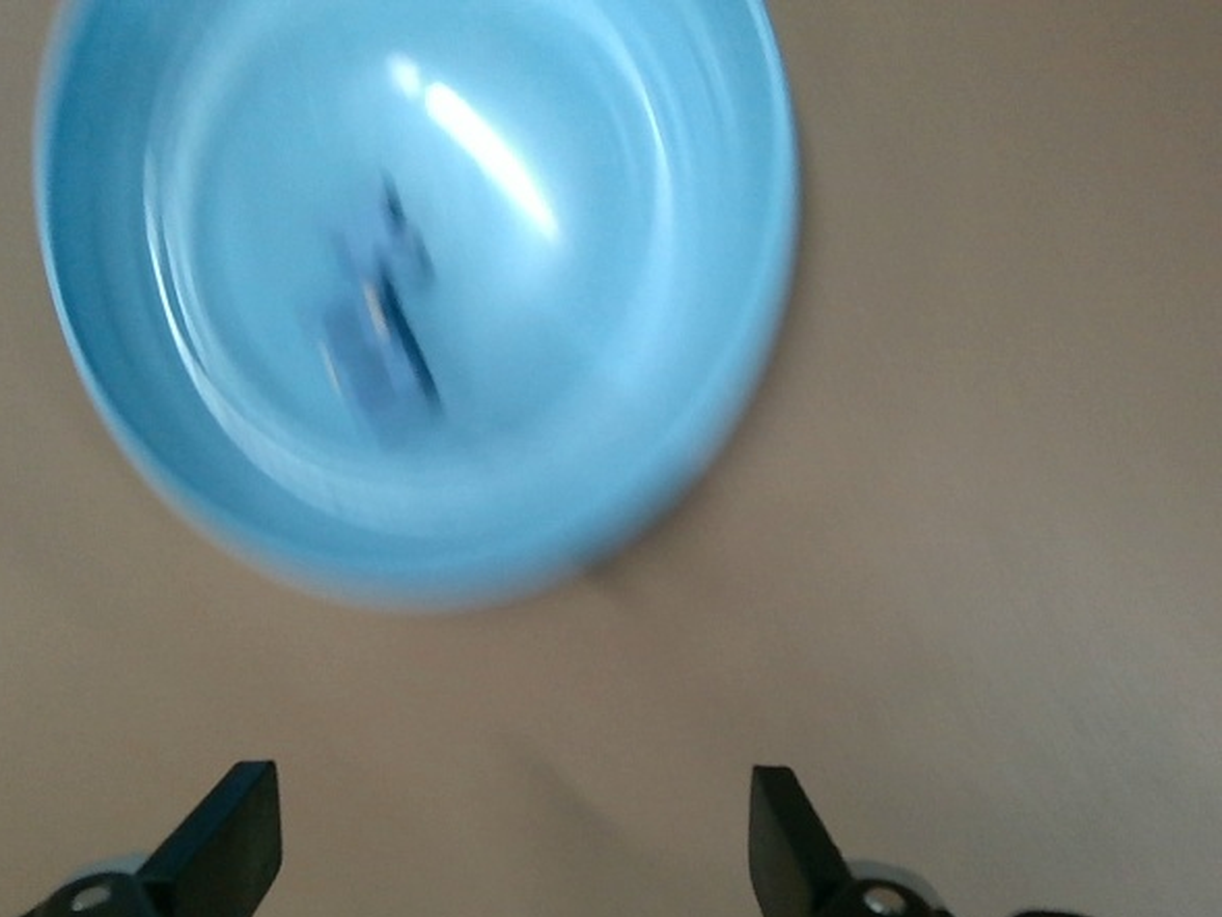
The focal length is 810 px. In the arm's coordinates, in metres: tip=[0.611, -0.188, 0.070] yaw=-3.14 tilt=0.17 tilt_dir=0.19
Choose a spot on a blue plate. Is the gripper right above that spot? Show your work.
Blue plate: at (422, 279)
Where the gripper would land: (571, 690)
Offset right in the image ≈ -0.039 m
Offset up in the image ≈ 0.118 m
Image right, in the arm's axes = (cos(yaw), sin(yaw)) = (cos(-3.14), sin(-3.14)) = (-1.000, -0.002)
Image up, in the arm's axes = (-sin(yaw), cos(yaw)) = (0.002, -1.000)
Move = offset right · image right + offset up · image up = -0.039 · (-1.000, -0.002) + 0.118 · (0.002, -1.000) = (0.039, -0.118) m
Goal = tip + move = (0.611, -0.188) + (0.039, -0.118) = (0.650, -0.306) m
Length of the move = √(0.039² + (-0.118)²) = 0.124 m
Lined up (within 0.02 m)? 0.124 ≥ 0.02, so no
